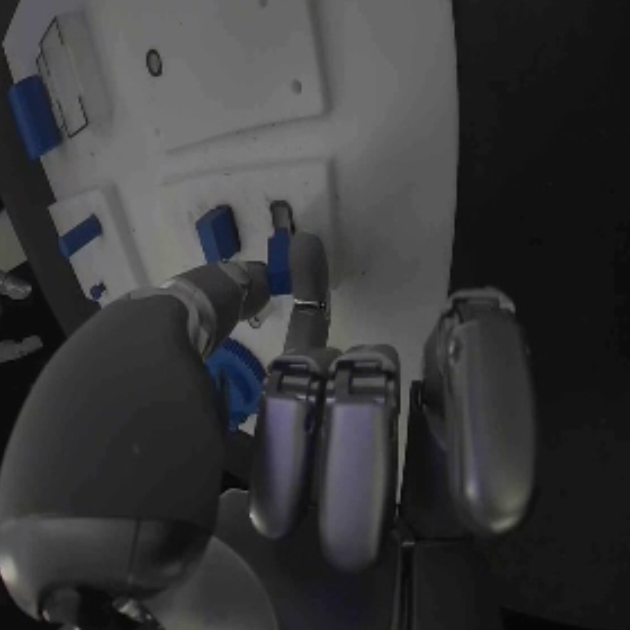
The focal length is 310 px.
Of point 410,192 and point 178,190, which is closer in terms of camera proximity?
point 410,192

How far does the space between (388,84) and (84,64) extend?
196 millimetres

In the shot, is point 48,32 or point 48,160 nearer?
point 48,32

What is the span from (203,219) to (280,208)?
43 millimetres

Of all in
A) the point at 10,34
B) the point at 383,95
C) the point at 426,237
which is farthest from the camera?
the point at 10,34

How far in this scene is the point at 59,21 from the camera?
119 mm

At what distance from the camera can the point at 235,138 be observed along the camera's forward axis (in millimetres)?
145

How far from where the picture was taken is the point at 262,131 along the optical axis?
138mm

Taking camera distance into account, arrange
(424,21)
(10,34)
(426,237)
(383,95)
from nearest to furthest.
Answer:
(424,21) → (383,95) → (426,237) → (10,34)

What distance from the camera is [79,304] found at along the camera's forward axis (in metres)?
0.394

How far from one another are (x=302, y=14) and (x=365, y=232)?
80 millimetres

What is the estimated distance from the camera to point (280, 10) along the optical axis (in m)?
0.098

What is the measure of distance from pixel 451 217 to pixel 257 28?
3.95 inches

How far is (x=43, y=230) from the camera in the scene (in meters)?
0.343

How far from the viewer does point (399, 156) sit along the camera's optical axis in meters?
0.119

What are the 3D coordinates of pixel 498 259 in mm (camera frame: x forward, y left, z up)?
(125, -81, 19)

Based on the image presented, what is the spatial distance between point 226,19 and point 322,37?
43 mm

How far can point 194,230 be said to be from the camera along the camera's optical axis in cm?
17.8

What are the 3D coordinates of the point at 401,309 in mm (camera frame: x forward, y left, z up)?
(154, -44, 2)

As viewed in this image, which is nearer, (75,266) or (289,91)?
(289,91)

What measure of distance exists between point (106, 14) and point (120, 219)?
13.0 centimetres

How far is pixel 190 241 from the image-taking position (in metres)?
0.185

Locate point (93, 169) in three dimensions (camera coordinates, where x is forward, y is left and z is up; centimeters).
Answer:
(20.8, 18.7, 10.5)
